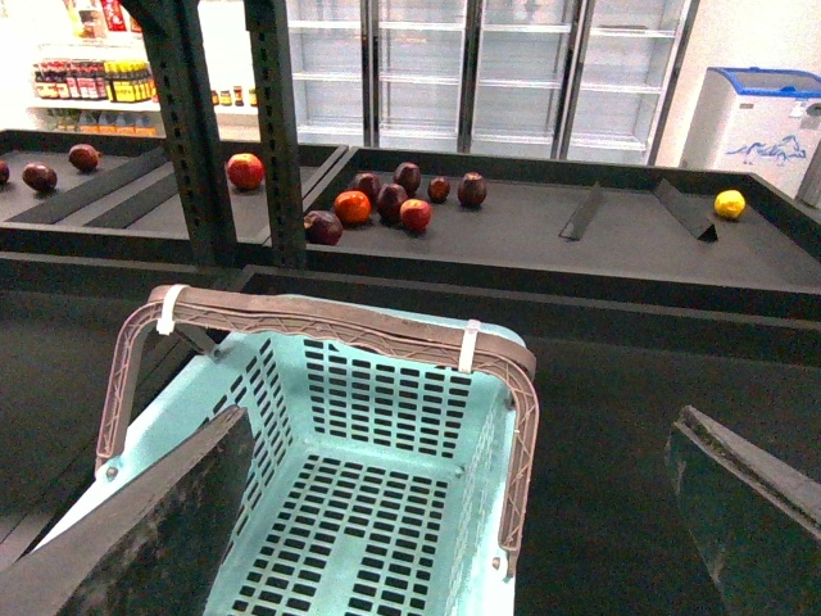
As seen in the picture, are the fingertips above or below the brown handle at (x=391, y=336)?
Below

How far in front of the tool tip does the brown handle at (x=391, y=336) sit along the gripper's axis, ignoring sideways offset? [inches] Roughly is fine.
7 inches

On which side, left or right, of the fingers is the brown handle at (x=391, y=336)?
Left

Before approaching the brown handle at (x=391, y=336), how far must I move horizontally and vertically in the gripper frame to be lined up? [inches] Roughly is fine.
1 inch to the left, 4 inches down

